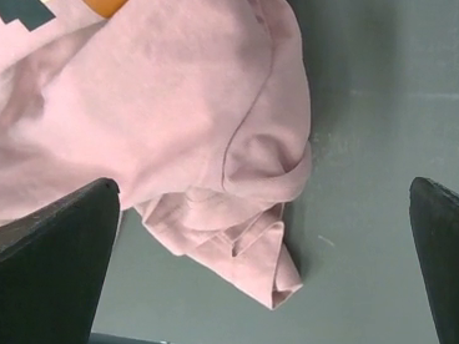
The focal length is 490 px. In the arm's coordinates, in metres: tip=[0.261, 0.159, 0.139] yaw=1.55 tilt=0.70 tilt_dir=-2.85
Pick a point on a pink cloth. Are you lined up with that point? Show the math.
Pink cloth: at (177, 99)
Where the gripper would land, going straight down: (300, 142)
Error right in the image ≈ -0.049 m
Error up in the image ≈ 0.017 m
Image right, in the arm's axes = (cos(yaw), sin(yaw)) = (cos(1.55), sin(1.55)) = (0.021, 1.000)
Image up, in the arm's axes = (-sin(yaw), cos(yaw)) = (-1.000, 0.021)
Move = error right * image right + error up * image up = -0.049 * (0.021, 1.000) + 0.017 * (-1.000, 0.021) = (-0.018, -0.049) m
Target = tip + move = (0.261, 0.159) + (-0.018, -0.049) = (0.243, 0.110) m
Length of the move = sqrt((-0.018)^2 + (-0.049)^2) = 0.052 m
Lined up (within 0.02 m)? 0.052 >= 0.02, so no
